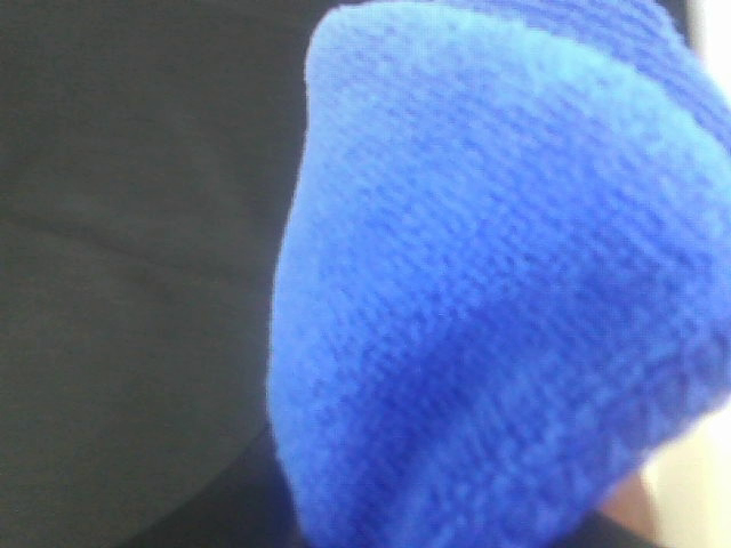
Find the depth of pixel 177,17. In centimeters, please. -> About 61.6cm
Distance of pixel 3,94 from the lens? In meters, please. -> About 0.555m
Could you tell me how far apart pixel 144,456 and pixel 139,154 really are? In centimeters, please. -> About 27.4cm
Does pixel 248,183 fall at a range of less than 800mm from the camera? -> Yes
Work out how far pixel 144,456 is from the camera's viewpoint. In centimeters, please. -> About 45.4cm
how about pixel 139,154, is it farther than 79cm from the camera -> No
